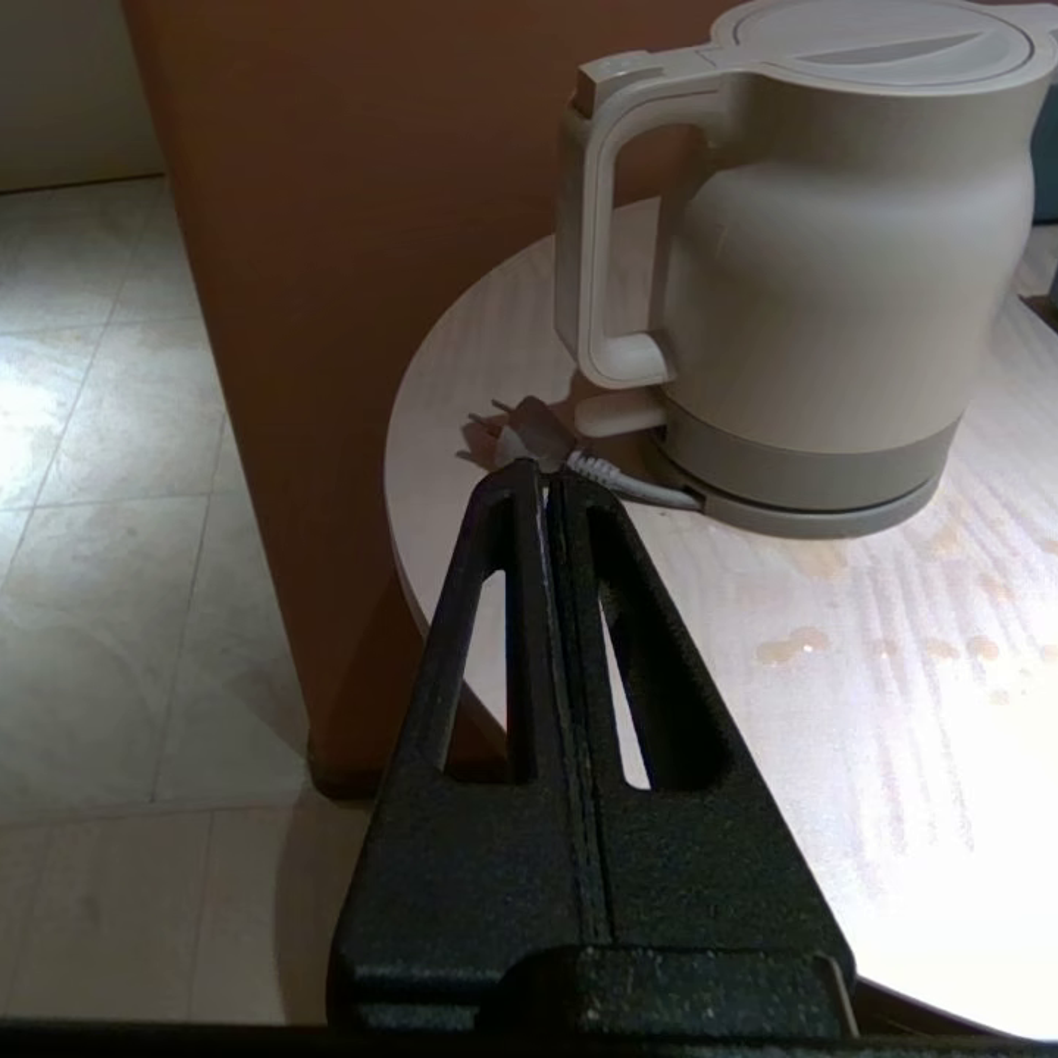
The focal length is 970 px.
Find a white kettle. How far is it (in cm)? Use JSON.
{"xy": [845, 210], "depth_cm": 34.8}
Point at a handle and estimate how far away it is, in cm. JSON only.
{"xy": [642, 90], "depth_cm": 34.2}
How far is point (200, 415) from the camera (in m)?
1.927
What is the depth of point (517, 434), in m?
0.461
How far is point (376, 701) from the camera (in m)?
1.155
